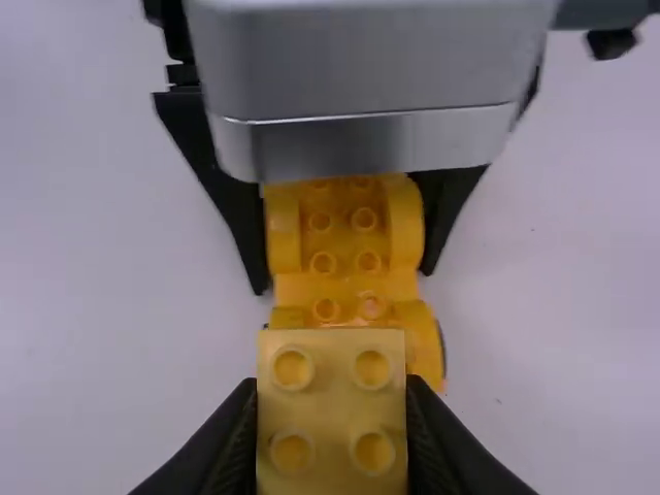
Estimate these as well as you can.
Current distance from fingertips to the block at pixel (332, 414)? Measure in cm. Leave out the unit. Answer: 0.7
